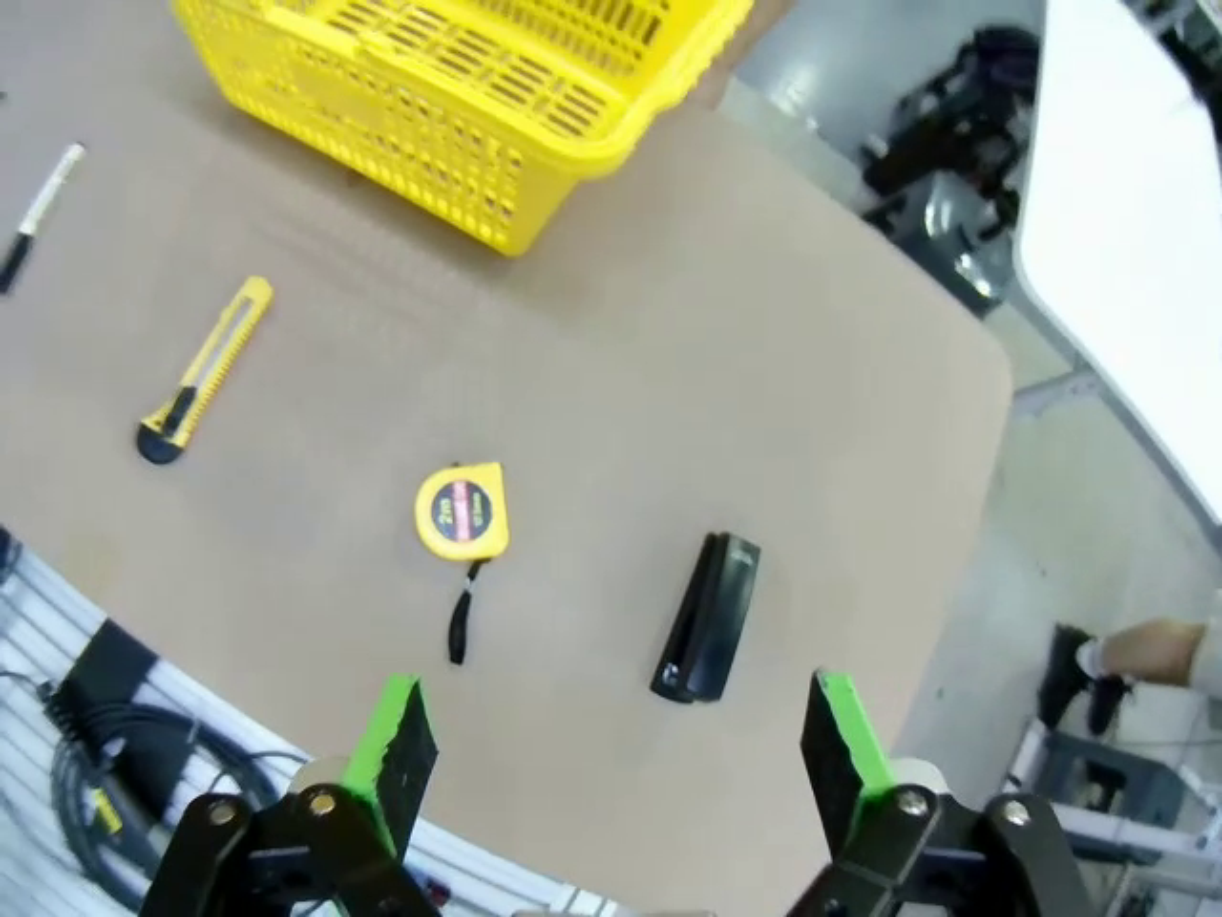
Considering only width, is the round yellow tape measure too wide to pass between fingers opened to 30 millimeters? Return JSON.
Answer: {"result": true}
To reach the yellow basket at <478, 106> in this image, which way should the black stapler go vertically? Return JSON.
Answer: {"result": "up"}
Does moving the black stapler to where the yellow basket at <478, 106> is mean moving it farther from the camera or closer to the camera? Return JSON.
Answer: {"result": "closer"}
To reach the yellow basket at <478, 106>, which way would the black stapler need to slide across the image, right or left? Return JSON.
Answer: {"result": "left"}
